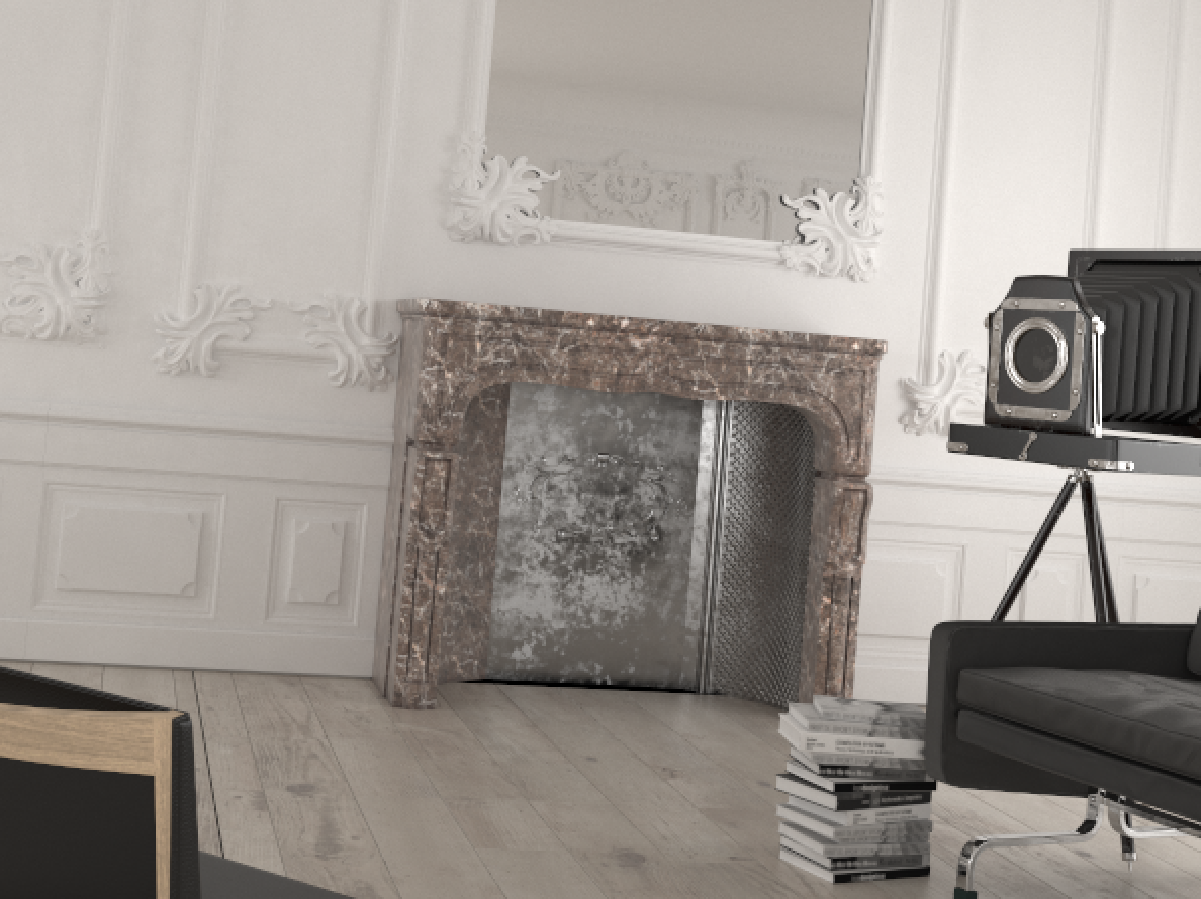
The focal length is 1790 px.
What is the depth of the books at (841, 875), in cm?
406.6
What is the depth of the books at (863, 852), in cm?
407.4
